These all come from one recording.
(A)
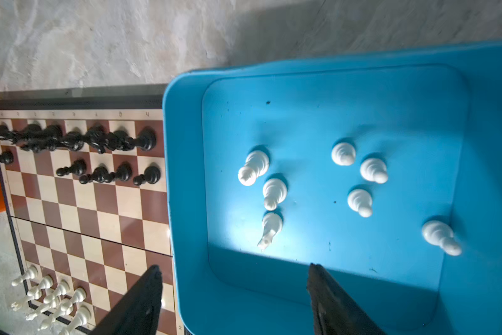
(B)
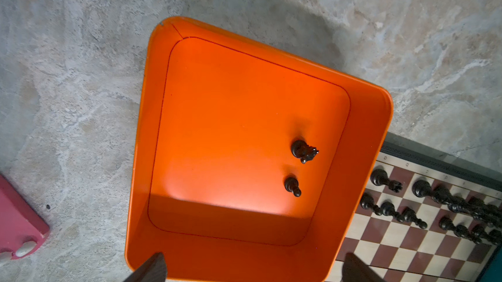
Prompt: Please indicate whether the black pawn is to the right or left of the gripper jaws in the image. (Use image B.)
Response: right

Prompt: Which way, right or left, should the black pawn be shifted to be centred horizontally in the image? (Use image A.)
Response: right

